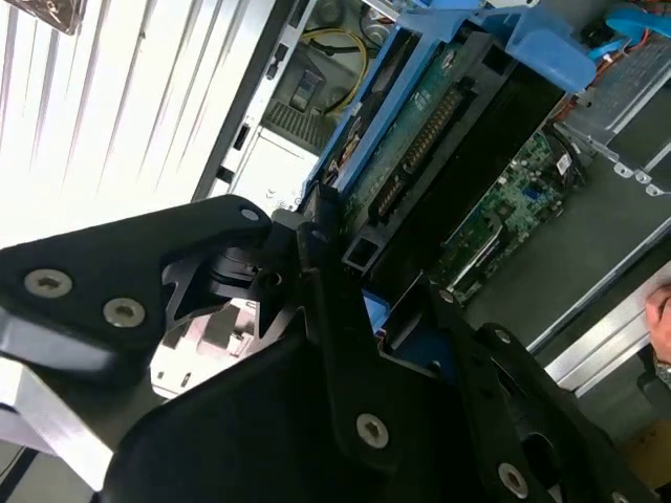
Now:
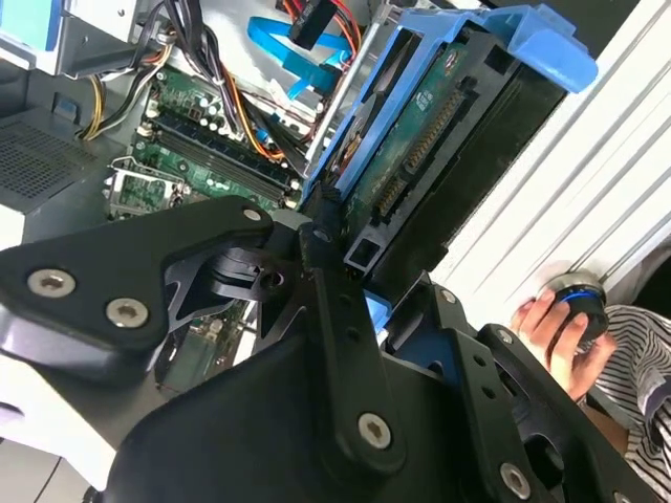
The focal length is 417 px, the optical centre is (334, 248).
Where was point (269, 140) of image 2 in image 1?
hidden
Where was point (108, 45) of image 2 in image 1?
hidden
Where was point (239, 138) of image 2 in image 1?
hidden
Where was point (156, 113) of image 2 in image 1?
hidden
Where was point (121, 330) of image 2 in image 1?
on the gripper
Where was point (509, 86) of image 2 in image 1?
moved
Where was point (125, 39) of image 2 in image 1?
hidden
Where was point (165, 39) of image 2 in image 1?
hidden
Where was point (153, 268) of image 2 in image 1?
on the gripper
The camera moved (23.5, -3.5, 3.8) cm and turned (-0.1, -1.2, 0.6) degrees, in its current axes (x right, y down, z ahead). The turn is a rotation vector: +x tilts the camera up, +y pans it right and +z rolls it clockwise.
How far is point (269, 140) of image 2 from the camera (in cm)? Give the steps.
Match in image 1: hidden, so can't triangulate
Depth by eye ≈ 36.9 cm
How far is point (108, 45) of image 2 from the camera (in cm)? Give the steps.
Match in image 1: hidden, so can't triangulate
Depth by eye ≈ 27.6 cm
